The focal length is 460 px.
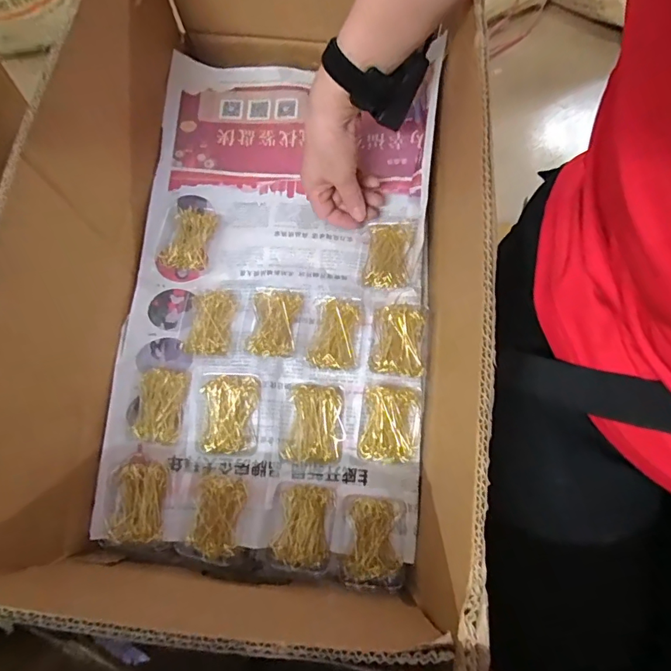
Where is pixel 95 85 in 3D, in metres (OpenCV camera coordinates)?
(-0.217, -0.226, 0.420)

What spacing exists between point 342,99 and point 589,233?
0.802 feet

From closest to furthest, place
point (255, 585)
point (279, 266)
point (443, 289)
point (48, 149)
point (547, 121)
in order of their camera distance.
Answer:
point (48, 149) → point (255, 585) → point (443, 289) → point (279, 266) → point (547, 121)

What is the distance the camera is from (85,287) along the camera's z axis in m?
0.443

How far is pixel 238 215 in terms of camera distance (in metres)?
0.540

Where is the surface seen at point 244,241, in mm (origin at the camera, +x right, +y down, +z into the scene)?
(-104, -107, 529)

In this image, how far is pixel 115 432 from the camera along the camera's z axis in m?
0.466

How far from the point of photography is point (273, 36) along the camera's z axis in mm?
554

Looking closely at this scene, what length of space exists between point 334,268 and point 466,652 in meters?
0.368

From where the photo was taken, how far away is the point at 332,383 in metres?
0.475

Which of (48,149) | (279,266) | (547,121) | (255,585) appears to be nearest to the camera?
(48,149)

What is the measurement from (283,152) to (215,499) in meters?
0.395

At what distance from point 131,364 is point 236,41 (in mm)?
413

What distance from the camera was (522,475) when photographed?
13.40 inches

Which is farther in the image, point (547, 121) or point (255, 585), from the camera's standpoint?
point (547, 121)

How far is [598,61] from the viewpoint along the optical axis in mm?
1232

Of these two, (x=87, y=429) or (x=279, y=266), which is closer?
(x=87, y=429)

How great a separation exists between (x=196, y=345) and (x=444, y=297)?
0.255 m

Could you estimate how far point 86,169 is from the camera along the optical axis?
420 mm

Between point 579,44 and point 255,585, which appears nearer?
point 255,585

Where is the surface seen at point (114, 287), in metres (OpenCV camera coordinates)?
(-0.232, -0.050, 0.486)

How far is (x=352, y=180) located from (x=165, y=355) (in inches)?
10.44

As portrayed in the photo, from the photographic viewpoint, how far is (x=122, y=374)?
0.479 m
